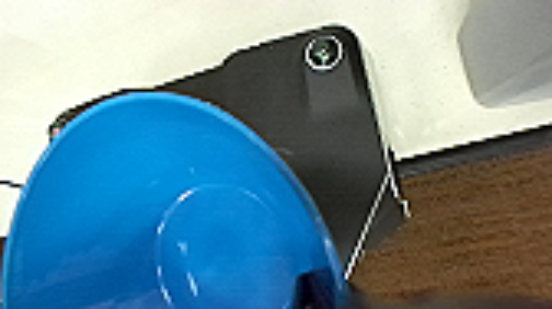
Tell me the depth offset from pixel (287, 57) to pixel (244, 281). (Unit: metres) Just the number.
-0.291

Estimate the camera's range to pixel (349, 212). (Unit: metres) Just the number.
0.384

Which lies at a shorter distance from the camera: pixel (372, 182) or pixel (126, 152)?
pixel (126, 152)

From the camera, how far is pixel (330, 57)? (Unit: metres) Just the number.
0.430

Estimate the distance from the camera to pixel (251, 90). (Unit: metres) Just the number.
0.468

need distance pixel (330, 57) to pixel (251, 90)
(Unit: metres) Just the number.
0.129

